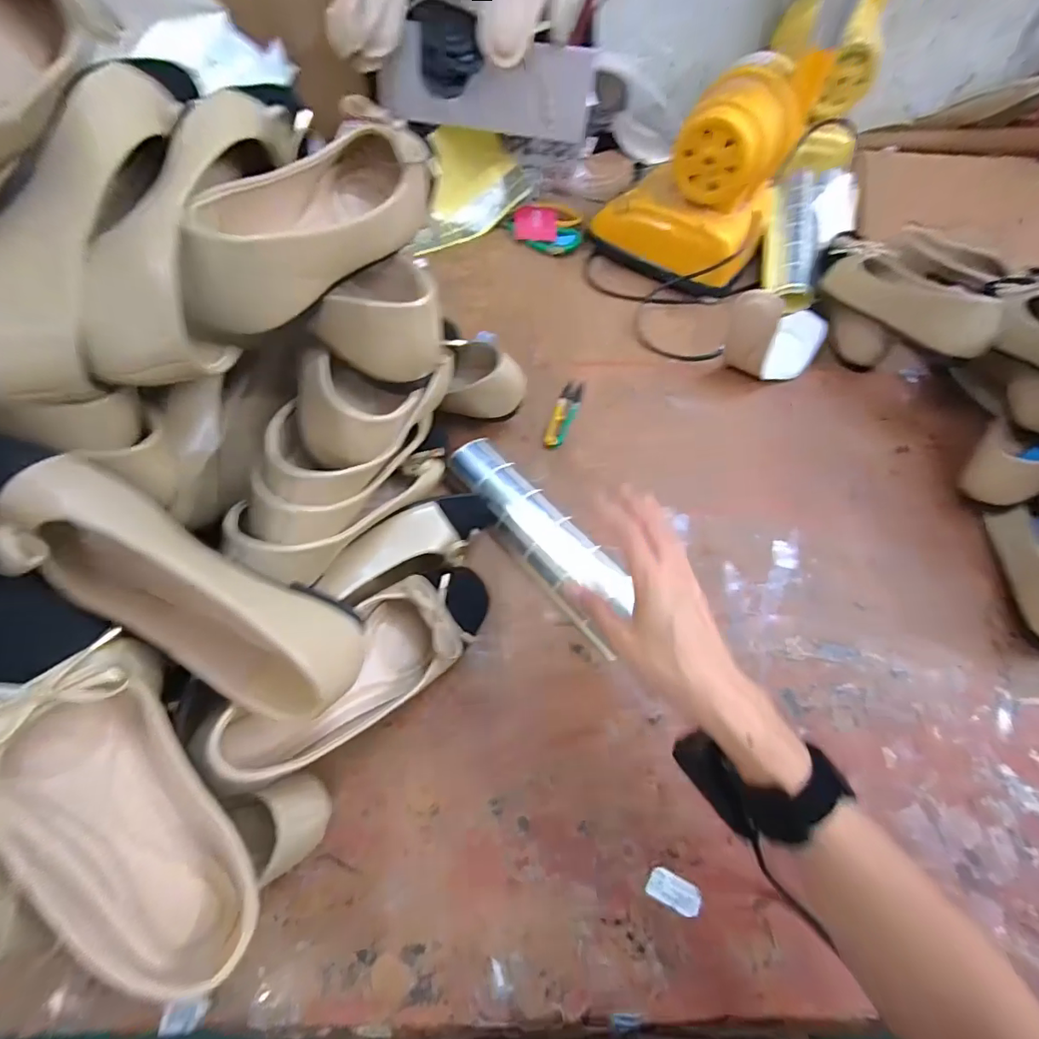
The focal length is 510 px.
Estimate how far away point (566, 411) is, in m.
0.57
